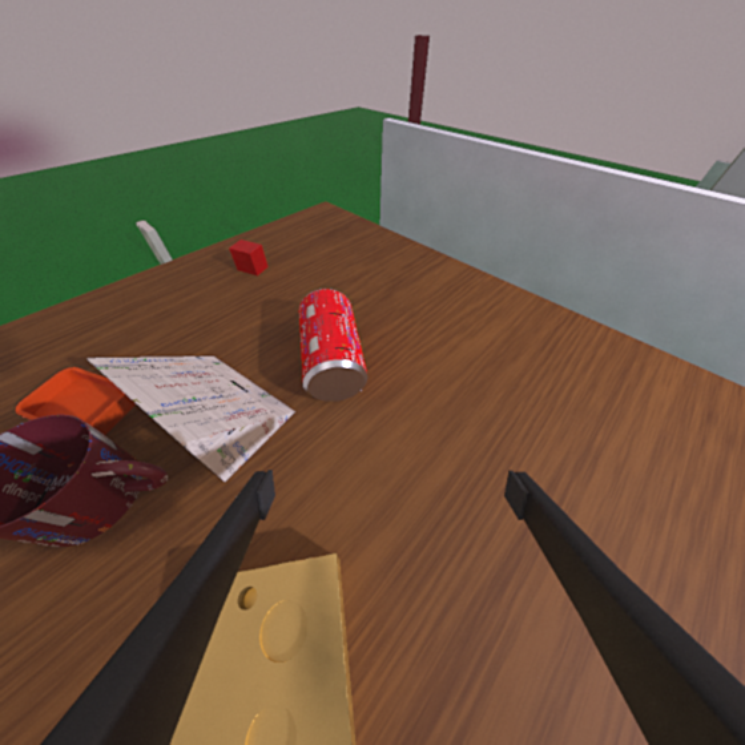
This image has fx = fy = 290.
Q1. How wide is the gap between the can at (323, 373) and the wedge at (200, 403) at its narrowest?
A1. 2.6cm.

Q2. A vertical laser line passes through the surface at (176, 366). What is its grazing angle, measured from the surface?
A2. 49°.

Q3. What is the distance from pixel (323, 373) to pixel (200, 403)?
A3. 11.2cm.

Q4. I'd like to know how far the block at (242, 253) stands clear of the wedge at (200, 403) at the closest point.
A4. 17.4cm.

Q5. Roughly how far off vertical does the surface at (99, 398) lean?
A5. 90°.

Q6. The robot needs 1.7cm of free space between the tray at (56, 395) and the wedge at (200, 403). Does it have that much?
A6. No.

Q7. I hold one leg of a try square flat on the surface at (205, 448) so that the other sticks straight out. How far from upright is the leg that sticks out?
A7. 90°.

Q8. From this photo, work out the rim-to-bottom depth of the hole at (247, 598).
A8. 1.3cm.

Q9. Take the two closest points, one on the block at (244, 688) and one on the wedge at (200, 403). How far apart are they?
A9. 7.8cm.

